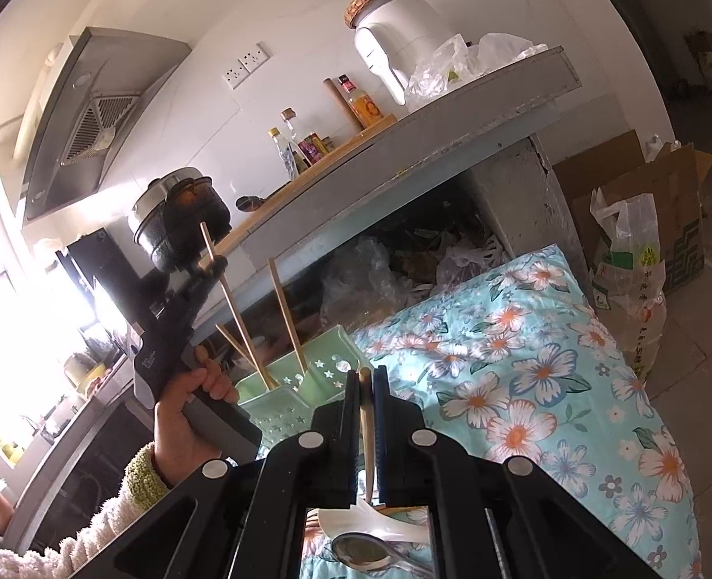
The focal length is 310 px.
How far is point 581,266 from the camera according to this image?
1.504ft

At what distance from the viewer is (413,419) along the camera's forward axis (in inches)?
3.54

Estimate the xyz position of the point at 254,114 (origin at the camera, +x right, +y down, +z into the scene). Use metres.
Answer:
(-0.346, -0.598, 0.896)

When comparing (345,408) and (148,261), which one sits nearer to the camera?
(345,408)

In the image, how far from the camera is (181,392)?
220 mm

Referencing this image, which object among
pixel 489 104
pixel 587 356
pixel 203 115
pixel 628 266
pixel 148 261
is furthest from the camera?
pixel 148 261

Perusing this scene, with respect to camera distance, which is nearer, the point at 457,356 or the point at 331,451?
the point at 331,451

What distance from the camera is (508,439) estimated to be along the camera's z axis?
0.725ft

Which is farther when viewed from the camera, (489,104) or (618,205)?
(618,205)

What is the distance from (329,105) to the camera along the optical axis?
0.852 meters

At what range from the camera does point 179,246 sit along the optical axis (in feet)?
2.261

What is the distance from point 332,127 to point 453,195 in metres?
0.475

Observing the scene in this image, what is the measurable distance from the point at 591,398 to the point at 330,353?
25.6cm

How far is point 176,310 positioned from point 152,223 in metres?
0.595

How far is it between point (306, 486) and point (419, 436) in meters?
0.033

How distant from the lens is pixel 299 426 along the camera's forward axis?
29.2 cm

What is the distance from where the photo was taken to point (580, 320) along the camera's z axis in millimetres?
285

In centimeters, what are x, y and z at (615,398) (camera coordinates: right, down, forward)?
(21.4, 8.7, 17.7)

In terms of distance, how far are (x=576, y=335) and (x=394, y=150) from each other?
0.322m

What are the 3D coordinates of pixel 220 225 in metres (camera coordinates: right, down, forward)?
(-0.368, -0.177, 0.777)

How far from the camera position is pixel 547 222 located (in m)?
0.443

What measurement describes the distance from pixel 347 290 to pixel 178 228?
45.3 centimetres

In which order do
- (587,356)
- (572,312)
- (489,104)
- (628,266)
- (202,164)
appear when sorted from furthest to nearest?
1. (202,164)
2. (628,266)
3. (489,104)
4. (572,312)
5. (587,356)
